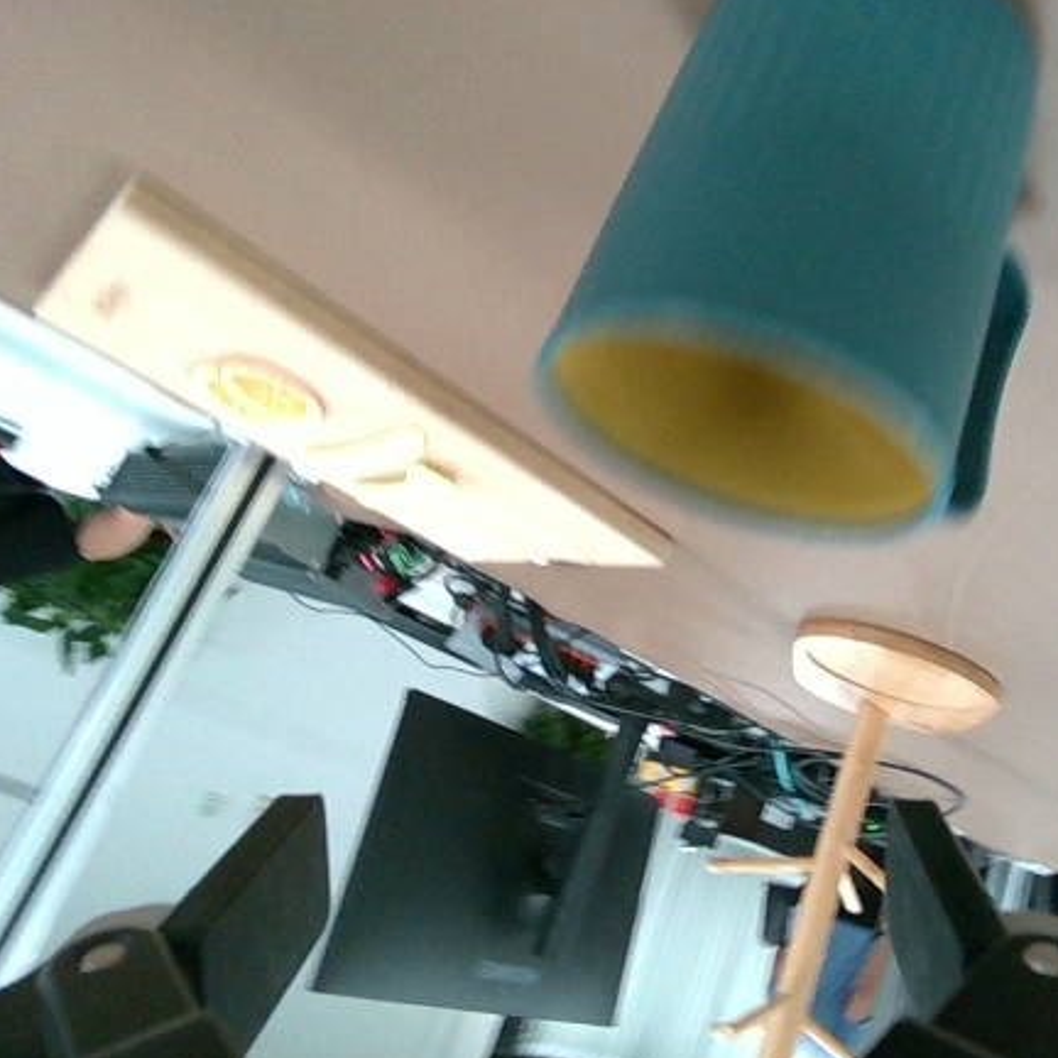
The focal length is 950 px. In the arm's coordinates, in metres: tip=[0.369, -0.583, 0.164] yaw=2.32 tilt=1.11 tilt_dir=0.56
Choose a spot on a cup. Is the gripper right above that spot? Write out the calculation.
Cup: pixel (819, 241)
Where the gripper would land: (780, 383)
Gap right in the image ≈ 0.001 m
Gap up in the image ≈ 0.047 m
Image right, in the arm's axes = (cos(yaw), sin(yaw)) = (cos(2.32), sin(2.32)) = (-0.681, 0.732)
Image up, in the arm's axes = (-sin(yaw), cos(yaw)) = (-0.732, -0.681)
Move = gap right · image right + gap up · image up = 0.001 · (-0.681, 0.732) + 0.047 · (-0.732, -0.681) = (-0.035, -0.031) m
New position = tip + move = (0.369, -0.583) + (-0.035, -0.031) = (0.334, -0.614) m
Distance to move = √((-0.035)² + (-0.031)²) = 0.047 m
Lined up (within 0.02 m)? 0.047 ≥ 0.02, so no
